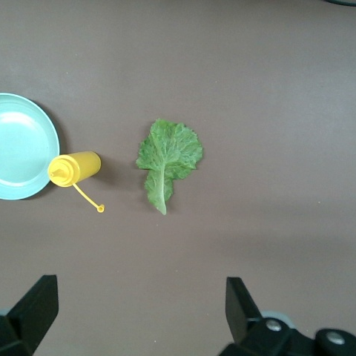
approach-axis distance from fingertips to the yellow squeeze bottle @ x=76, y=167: 0.265 meters
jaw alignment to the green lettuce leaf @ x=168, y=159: right: 0.024 meters, then up: 0.054 meters
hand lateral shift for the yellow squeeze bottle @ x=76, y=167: left: 0.114 meters
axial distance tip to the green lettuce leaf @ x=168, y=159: 0.374 meters
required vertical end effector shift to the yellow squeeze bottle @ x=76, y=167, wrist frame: up: 0.047 meters
